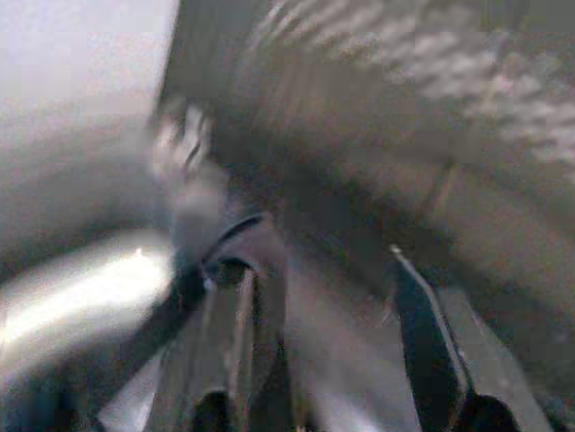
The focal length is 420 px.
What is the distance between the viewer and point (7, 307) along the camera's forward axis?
13.12 inches

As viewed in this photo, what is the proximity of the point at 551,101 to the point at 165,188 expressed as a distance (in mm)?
249

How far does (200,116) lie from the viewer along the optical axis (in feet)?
0.990

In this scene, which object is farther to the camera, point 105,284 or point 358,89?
point 105,284

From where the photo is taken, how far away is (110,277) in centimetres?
37.1

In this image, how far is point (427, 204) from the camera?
233 millimetres

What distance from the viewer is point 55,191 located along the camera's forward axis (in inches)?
11.86

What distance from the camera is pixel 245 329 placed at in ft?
0.263

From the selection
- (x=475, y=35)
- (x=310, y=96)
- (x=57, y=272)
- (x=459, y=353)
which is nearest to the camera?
(x=459, y=353)

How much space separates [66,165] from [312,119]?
0.180m

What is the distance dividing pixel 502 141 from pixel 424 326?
0.490 feet

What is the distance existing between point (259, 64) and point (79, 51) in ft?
0.405

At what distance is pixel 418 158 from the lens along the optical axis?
22.8cm

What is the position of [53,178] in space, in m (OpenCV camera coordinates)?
(-0.168, -0.027, 0.295)

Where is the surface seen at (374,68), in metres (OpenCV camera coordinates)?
(0.048, -0.081, 0.226)

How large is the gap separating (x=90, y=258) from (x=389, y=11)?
0.995 feet

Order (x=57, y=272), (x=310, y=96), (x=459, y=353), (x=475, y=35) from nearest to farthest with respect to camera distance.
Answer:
(x=459, y=353) → (x=475, y=35) → (x=310, y=96) → (x=57, y=272)

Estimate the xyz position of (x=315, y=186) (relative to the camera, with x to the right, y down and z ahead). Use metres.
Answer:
(0.018, -0.019, 0.271)

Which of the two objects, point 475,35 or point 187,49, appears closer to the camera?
point 475,35

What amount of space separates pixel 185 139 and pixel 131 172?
0.050 meters

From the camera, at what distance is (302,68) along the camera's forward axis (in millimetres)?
250

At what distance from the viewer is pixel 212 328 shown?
79mm

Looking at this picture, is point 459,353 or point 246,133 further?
point 246,133
